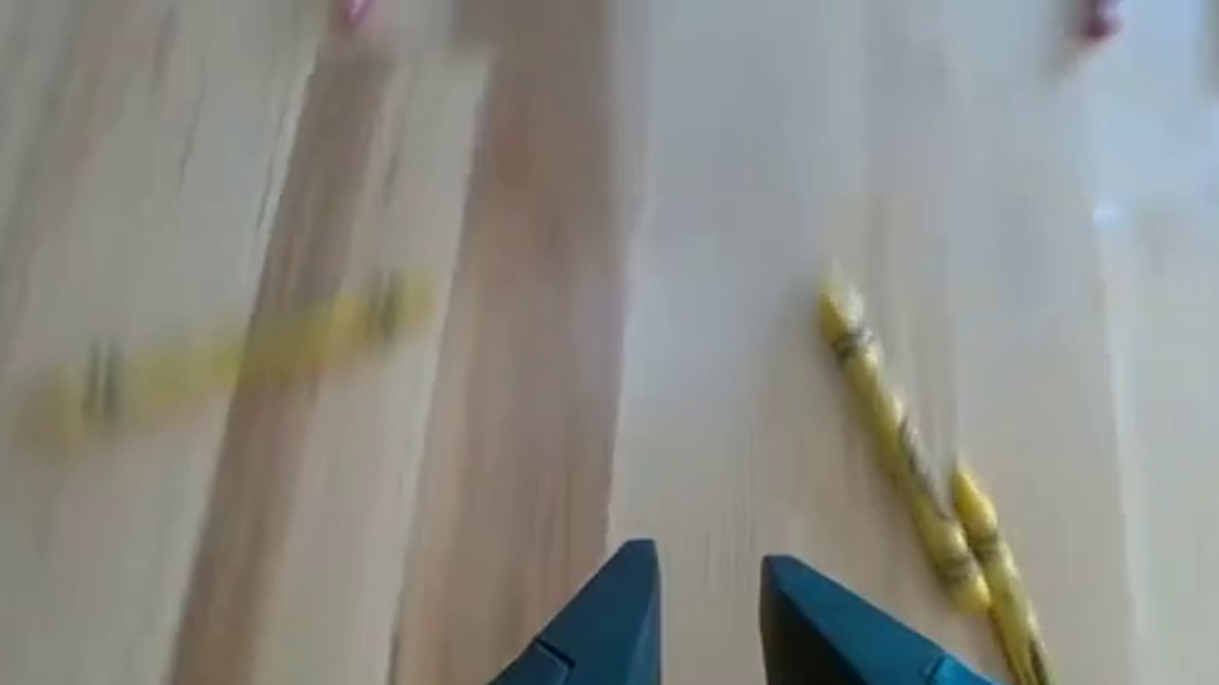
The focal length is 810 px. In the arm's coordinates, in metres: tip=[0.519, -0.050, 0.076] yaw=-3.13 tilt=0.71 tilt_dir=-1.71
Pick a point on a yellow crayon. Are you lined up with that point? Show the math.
Yellow crayon: pixel (846, 332)
Spot straight below the gripper: (657, 644)
Error right in the image ~ 0.049 m
Error up in the image ~ 0.079 m
Image right, in the arm's axes = (cos(yaw), sin(yaw)) = (cos(-3.13), sin(-3.13)) = (-1.000, -0.012)
Image up, in the arm's axes = (-sin(yaw), cos(yaw)) = (0.012, -1.000)
Move = error right * image right + error up * image up = 0.049 * (-1.000, -0.012) + 0.079 * (0.012, -1.000) = (-0.048, -0.080) m
Goal = tip + move = (0.519, -0.050) + (-0.048, -0.080) = (0.471, -0.130) m
Length of the move = sqrt((-0.048)**2 + (-0.080)**2) = 0.093 m
Lined up (within 0.02 m)? 0.093 >= 0.02, so no
